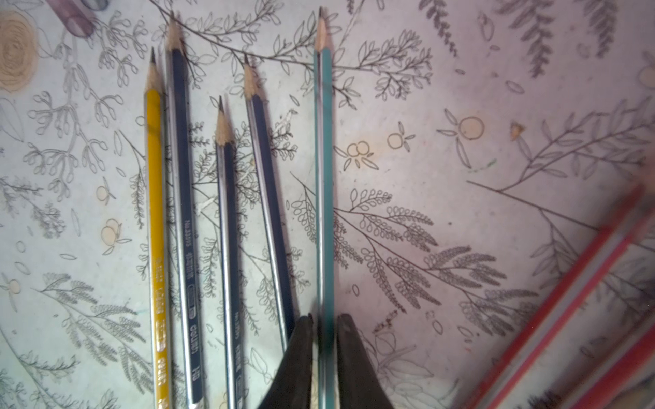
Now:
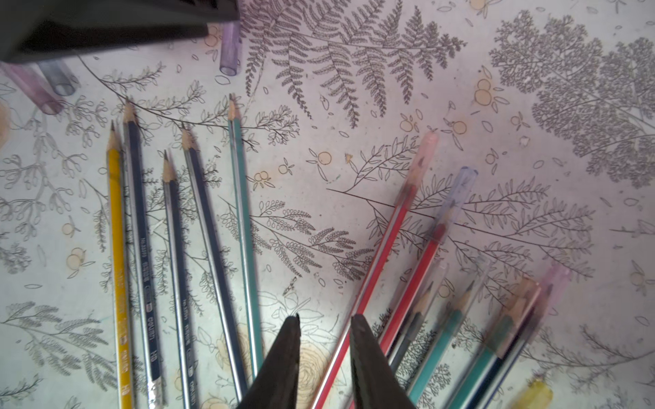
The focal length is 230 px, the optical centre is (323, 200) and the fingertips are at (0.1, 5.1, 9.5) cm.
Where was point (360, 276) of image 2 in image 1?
[506, 331]
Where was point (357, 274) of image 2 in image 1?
[501, 327]
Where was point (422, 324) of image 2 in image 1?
out of view
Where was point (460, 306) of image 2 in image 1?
out of view
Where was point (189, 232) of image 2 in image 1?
[247, 220]
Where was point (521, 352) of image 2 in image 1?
out of view
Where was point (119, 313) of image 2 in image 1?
[157, 312]
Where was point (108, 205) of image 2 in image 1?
[146, 168]
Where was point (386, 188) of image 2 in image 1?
[582, 192]
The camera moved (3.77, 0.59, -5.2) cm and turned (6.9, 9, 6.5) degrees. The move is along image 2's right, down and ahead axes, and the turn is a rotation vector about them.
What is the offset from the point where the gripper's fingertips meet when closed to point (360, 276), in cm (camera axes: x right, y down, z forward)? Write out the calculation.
Same point in image 1: (506, 331)
Lens distortion: small
Without the rotation = (506, 331) rotated by (-6.9, -9, -6.5) degrees = (477, 334)
Parallax in x = 477 - 360 = 117 px
Pixels from centre = 477 - 323 = 154 px
Depth = (focal length × move right - pixels from centre × move ahead) / parallax = (230 × 3.77 - 154 × (-5.2)) / 117 = (867.1 - (-800.8)) / 117 = 1667.9 / 117 = 14.3 cm
Right of the camera ≈ 2.3 cm
Down from the camera ≈ 4.4 cm
Offset = (right, down, depth) - fingertips = (2.3, 4.4, 14.3) - (0.1, 5.1, 9.5) = (2.2, -0.7, 4.8) cm
Would the fingertips close on that exact spot? no
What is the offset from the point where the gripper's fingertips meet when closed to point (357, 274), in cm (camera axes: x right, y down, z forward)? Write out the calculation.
Same point in image 1: (501, 327)
Lens distortion: small
Without the rotation = (501, 327) rotated by (-6.9, -9, -6.5) degrees = (472, 331)
Parallax in x = 472 - 357 = 115 px
Pixels from centre = 472 - 323 = 149 px
Depth = (focal length × move right - pixels from centre × move ahead) / parallax = (230 × 3.77 - 149 × (-5.2)) / 115 = (867.1 - (-774.8)) / 115 = 1641.9 / 115 = 14.3 cm
Right of the camera ≈ 2.1 cm
Down from the camera ≈ 4.3 cm
Offset = (right, down, depth) - fingertips = (2.1, 4.3, 14.3) - (0.1, 5.1, 9.5) = (2.0, -0.8, 4.8) cm
Would the fingertips close on that exact spot? no
